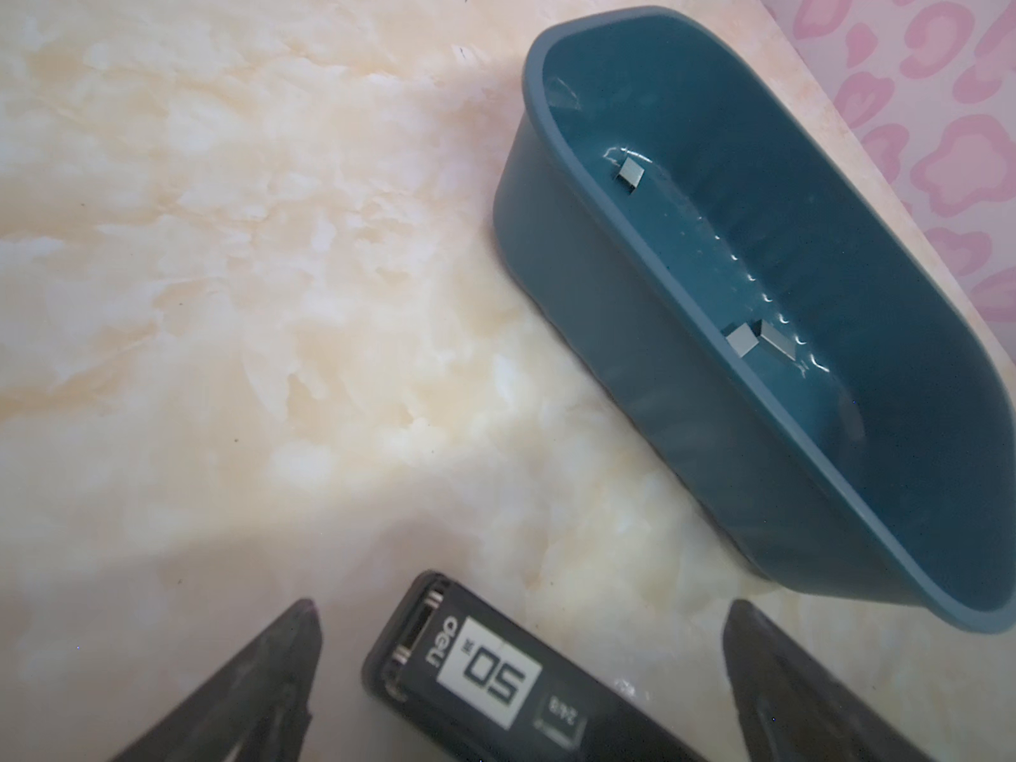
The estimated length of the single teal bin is 23.2 centimetres.
